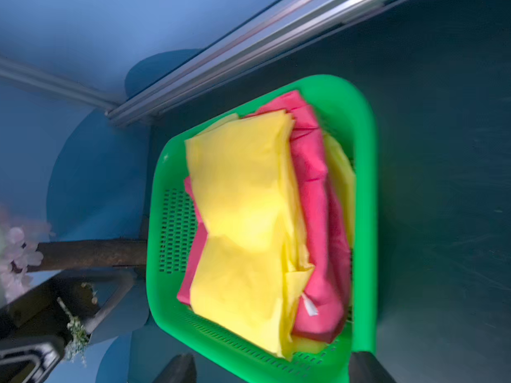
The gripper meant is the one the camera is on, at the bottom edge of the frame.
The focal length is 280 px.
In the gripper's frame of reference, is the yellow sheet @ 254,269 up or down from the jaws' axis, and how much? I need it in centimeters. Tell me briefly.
It's 8.5cm down in the gripper's frame.
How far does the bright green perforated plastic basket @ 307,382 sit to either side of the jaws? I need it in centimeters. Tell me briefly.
Around 3.7cm right.
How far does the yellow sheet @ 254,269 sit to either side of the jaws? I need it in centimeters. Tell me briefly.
Around 1.0cm left.
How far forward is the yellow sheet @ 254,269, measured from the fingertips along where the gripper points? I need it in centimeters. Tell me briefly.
About 18.0cm along the axis.
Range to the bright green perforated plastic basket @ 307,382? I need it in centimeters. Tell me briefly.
It's about 23.5cm away.
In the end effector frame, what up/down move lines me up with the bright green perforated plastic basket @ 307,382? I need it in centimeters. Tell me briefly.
I'd say 13.1cm down.
